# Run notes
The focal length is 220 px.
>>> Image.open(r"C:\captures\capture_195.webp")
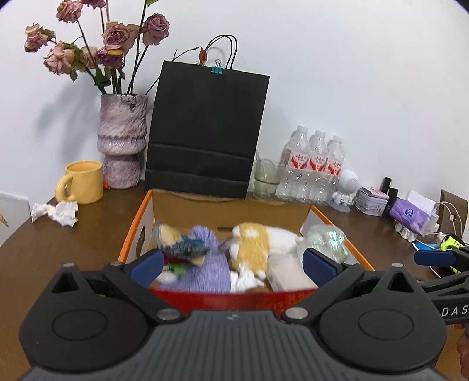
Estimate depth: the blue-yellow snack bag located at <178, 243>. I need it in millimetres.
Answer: 254
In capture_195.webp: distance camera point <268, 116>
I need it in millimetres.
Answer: 597
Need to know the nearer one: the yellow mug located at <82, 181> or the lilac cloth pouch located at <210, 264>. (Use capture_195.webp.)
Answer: lilac cloth pouch
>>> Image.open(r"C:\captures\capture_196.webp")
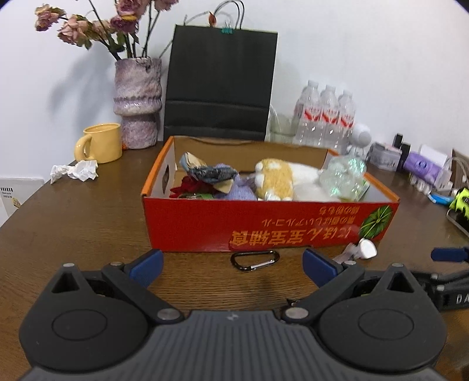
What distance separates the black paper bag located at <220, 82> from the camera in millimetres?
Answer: 472
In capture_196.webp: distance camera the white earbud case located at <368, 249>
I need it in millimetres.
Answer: 244
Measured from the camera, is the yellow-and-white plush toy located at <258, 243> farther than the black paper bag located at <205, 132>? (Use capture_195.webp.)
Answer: Nope
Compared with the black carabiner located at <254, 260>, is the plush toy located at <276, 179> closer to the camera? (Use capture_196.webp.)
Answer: Nope
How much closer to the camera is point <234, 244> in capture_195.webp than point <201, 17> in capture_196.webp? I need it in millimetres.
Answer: 137
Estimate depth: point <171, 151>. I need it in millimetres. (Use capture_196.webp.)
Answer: 361
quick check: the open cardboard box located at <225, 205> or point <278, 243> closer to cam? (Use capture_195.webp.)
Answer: point <278, 243>
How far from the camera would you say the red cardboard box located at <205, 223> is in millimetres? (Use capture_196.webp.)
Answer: 213
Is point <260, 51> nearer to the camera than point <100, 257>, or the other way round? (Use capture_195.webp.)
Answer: point <100, 257>
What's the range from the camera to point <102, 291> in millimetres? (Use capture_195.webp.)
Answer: 80
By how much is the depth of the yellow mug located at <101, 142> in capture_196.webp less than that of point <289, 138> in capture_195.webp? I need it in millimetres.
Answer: 217
